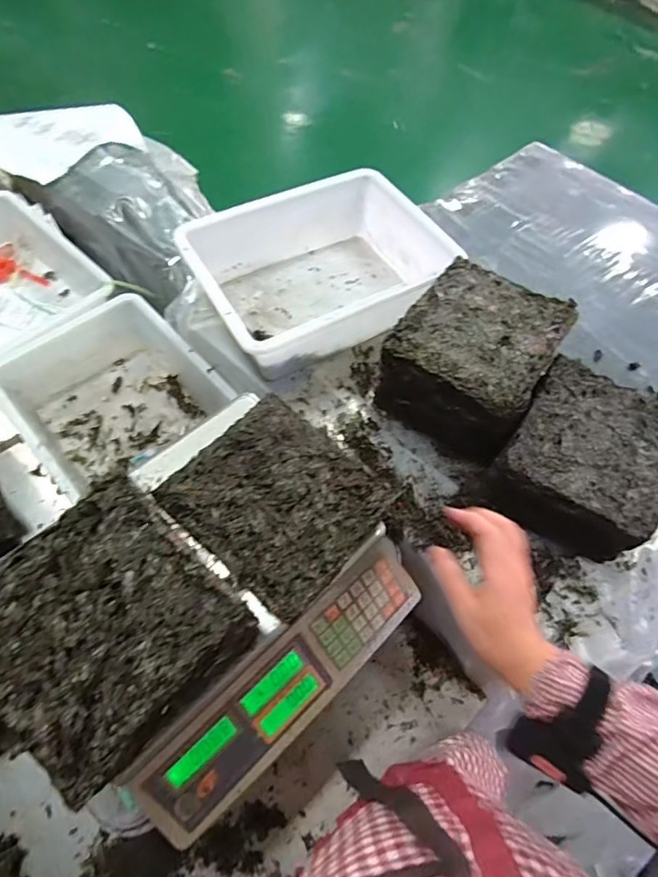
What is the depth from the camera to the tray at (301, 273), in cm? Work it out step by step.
Edge pixels: (217, 315), (441, 227)
True size across the line of sight ≈ 37.7 cm
Size in the image = sqrt((441 - 217)^2 + (315 - 227)^2) = 241 px
Focal length ≈ 500 px
Depth = focal length * true size / size in the image = 500 * 37.7 / 241 = 78.2 cm
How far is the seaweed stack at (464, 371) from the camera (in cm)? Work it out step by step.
Edge pixels: (505, 278), (421, 433)
True size across the line of sight ≈ 23.9 cm
Size in the image = sqrt((505 - 421)^2 + (433 - 278)^2) = 176 px
Depth = focal length * true size / size in the image = 500 * 23.9 / 176 = 67.9 cm
